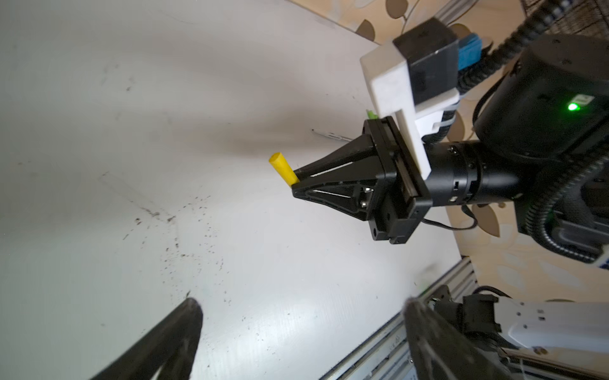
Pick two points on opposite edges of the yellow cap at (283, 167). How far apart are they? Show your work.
Real span: about 3.3 cm
Edge pixels: (272, 154), (296, 182)
Span in the image = sqrt((296 - 272)^2 + (182 - 154)^2) = 37 px
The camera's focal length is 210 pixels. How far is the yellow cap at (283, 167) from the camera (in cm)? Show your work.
Depth = focal length * real span / span in the image = 210 * 3.3 / 37 = 18.7 cm
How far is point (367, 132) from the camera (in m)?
0.199
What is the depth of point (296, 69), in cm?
46.3
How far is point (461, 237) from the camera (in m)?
0.722
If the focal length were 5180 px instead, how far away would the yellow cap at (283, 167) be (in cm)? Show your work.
Depth = focal length * real span / span in the image = 5180 * 3.3 / 37 = 462.0 cm
